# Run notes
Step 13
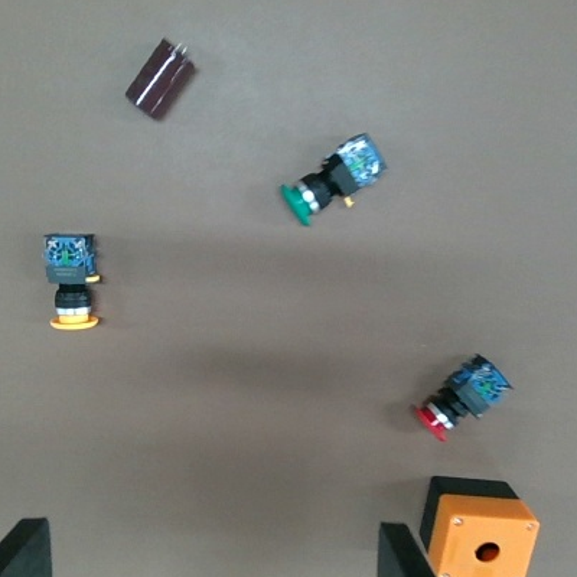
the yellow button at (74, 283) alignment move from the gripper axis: 13.4 centimetres left, then 6.4 centimetres up
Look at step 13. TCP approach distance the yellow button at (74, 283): 30.1 centimetres
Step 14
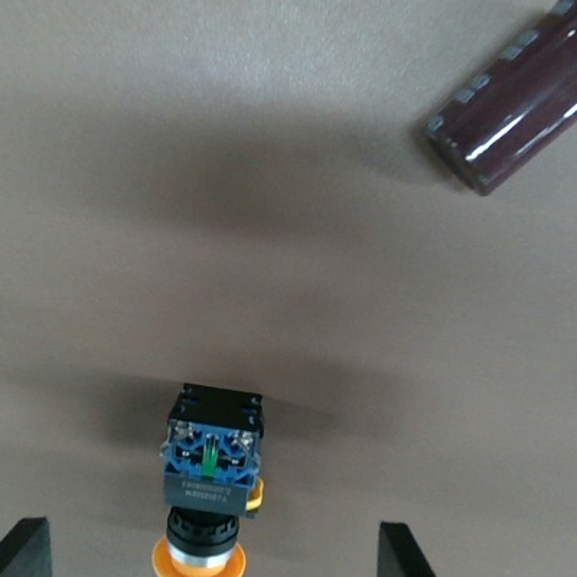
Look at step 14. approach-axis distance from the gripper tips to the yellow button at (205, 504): 4.7 centimetres
